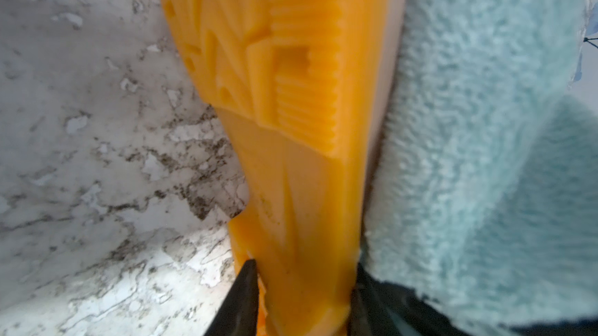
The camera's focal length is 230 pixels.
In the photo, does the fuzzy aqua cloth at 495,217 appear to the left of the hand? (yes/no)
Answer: No.
